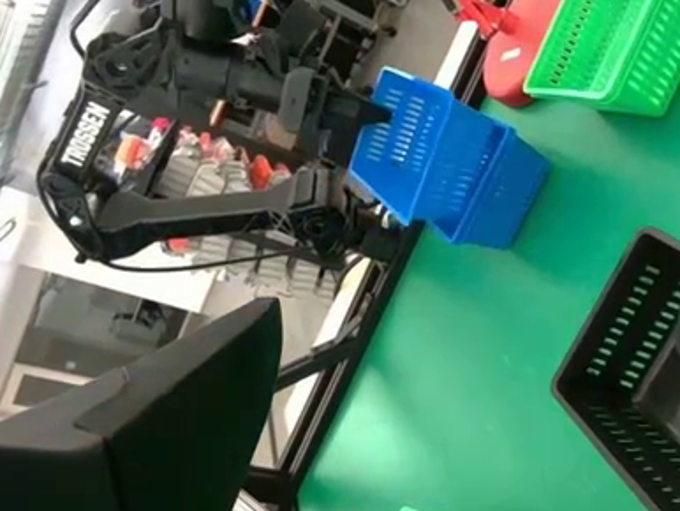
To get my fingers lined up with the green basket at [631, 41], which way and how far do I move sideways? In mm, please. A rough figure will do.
right by 124 mm
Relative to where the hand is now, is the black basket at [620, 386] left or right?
right
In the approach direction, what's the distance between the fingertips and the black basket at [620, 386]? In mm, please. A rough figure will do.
186 mm
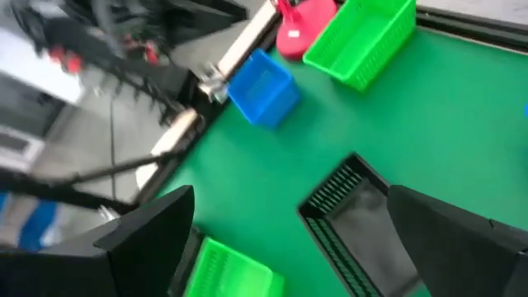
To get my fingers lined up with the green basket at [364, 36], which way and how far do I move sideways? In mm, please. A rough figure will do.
right by 160 mm
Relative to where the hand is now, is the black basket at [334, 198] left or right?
right
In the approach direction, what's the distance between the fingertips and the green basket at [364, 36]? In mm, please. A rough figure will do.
405 mm
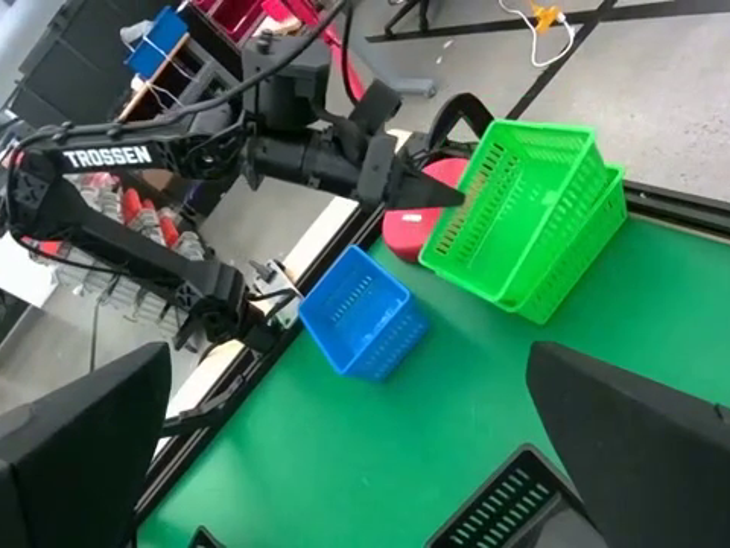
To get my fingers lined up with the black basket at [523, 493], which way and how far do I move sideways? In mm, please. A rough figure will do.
right by 149 mm
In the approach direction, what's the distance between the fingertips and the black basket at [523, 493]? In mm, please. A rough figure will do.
180 mm
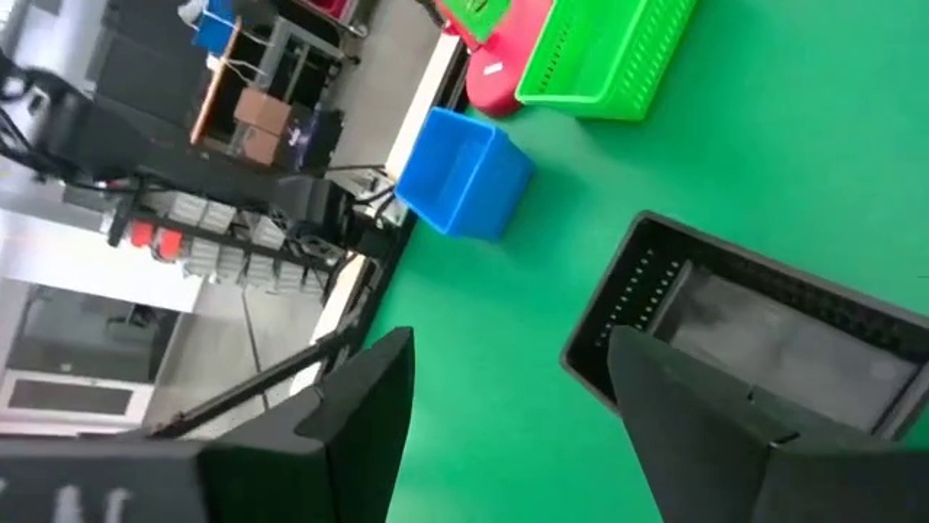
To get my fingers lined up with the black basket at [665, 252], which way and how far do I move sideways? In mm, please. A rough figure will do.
right by 117 mm
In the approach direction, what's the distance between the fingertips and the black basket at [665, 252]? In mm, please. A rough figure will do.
191 mm
